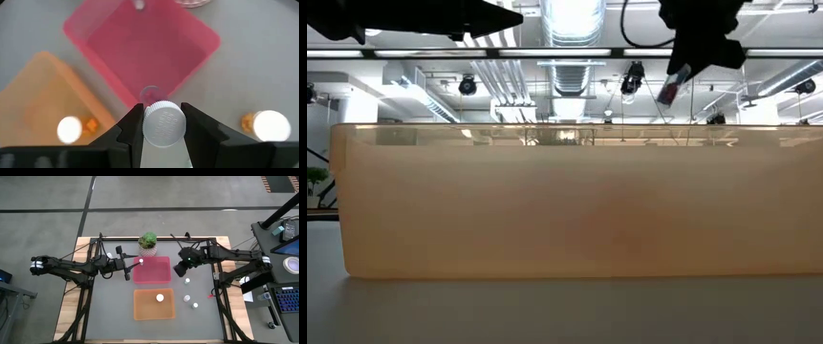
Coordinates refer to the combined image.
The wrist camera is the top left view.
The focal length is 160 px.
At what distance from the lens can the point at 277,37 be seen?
0.288 metres

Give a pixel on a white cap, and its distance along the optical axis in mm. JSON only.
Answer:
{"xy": [163, 125], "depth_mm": 90}

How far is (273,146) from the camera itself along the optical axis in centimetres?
3.7

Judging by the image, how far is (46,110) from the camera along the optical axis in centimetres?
37.7

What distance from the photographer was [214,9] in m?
0.324

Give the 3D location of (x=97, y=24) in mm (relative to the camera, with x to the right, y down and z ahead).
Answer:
(-119, -137, 367)

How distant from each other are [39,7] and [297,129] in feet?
2.101

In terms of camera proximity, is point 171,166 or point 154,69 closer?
point 171,166

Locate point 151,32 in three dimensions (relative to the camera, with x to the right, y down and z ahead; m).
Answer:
(0.003, -0.113, 0.348)

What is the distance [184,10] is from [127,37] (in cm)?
14.1

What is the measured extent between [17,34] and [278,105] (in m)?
0.634

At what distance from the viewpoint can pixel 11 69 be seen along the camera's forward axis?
0.423m

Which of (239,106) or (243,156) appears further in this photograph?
(239,106)

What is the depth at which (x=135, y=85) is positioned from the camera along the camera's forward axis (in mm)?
337

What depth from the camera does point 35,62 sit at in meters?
0.325

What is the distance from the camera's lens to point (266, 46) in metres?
0.290

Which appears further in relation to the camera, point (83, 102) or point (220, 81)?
point (83, 102)

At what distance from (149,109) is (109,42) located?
1.019ft
